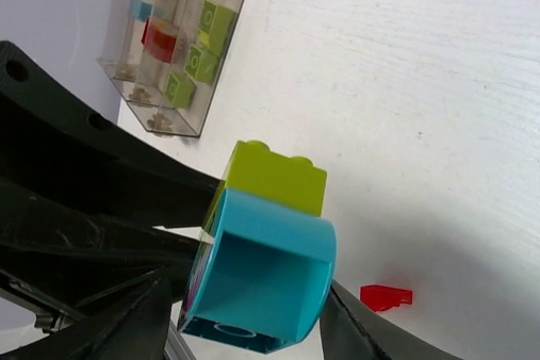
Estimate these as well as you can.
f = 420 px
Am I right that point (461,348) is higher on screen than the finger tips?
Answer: No
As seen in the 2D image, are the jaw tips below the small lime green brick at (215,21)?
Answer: Yes
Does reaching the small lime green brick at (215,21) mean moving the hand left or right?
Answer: Left
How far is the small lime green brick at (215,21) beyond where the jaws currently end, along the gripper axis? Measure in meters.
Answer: 0.367 metres
